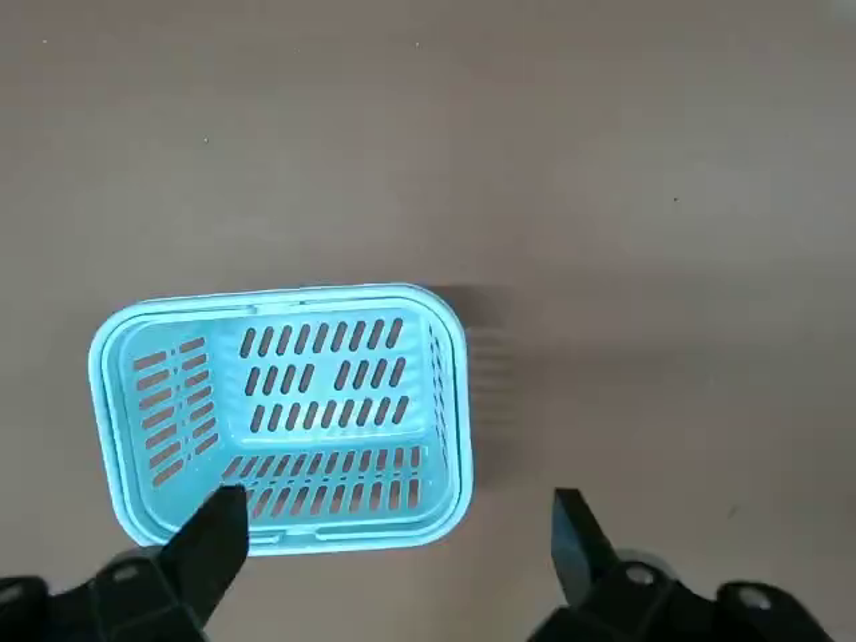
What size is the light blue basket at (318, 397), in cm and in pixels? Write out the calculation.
Actual span ≈ 32.1 cm
Opposite edges: (99, 433), (466, 410)
Span in the image = √((466 − 99)² + (433 − 410)²) = 368 px
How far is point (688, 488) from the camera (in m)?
0.647
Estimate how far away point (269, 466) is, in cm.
59.3
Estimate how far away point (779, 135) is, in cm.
57.9
